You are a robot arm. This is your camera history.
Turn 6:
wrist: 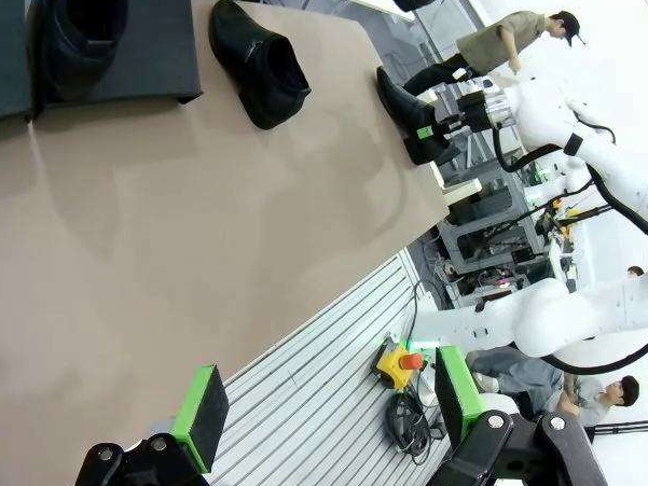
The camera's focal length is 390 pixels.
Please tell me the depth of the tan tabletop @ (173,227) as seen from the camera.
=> 0.46m
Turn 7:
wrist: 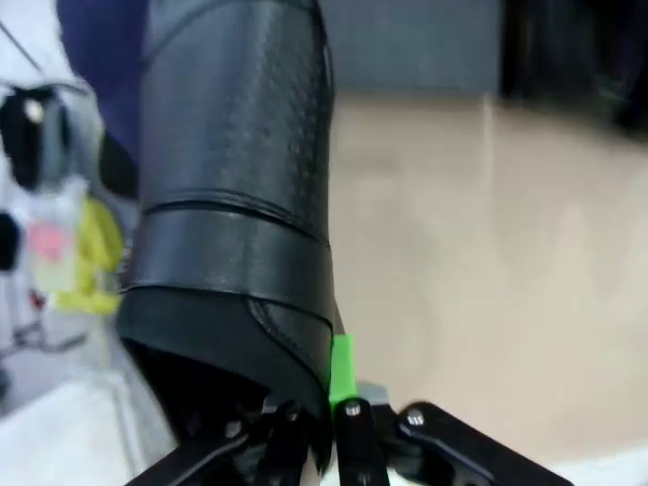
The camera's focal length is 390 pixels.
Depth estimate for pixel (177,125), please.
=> 0.11m
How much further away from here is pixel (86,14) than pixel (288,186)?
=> 0.53m
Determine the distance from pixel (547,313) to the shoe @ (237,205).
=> 0.36m
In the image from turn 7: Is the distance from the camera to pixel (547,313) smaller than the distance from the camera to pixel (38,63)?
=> Yes
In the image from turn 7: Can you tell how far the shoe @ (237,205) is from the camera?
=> 0.10m
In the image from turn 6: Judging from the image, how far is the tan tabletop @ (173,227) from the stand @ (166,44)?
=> 0.24m
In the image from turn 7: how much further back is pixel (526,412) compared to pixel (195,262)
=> 0.26m
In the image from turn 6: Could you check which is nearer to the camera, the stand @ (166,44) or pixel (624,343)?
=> The stand @ (166,44)
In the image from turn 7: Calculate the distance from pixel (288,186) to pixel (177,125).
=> 0.04m
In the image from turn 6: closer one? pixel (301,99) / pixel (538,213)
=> Pixel (301,99)
